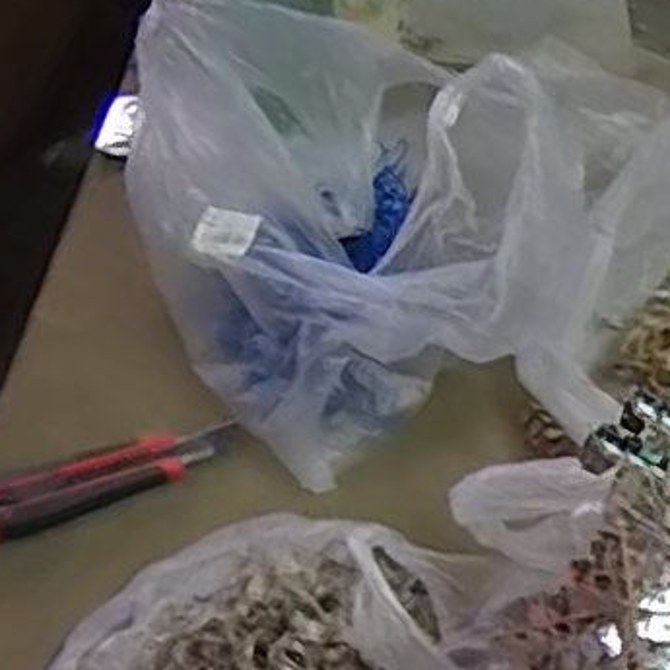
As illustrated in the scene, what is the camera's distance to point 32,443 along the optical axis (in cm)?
70.1

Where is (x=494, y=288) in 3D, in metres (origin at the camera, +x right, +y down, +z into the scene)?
(0.081, -0.024, 0.548)

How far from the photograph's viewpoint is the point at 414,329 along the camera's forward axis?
0.55 m

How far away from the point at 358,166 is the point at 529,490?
0.24m

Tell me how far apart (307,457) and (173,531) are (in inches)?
3.21

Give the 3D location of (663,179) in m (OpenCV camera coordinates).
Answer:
(0.204, -0.097, 0.662)

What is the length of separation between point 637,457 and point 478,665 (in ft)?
0.53

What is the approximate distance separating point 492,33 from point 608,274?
33.3 cm

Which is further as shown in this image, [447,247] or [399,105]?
[399,105]

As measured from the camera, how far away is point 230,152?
66.1cm

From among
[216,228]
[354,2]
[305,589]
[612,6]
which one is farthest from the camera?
[612,6]

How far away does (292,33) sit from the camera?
655mm

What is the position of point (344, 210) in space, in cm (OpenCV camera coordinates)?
(0.6, -7.5, 65.9)

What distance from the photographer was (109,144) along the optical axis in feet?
2.65

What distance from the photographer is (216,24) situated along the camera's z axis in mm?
677

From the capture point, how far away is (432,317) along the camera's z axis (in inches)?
21.58

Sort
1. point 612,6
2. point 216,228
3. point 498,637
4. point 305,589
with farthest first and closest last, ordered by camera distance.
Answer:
point 612,6 → point 216,228 → point 305,589 → point 498,637

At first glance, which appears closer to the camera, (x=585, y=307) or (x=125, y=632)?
(x=125, y=632)

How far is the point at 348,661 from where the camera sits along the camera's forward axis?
0.49 m

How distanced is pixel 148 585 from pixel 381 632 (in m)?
0.17

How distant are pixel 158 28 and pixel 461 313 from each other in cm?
26.9

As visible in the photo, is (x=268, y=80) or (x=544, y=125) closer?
(x=544, y=125)

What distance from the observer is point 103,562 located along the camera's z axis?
599 millimetres
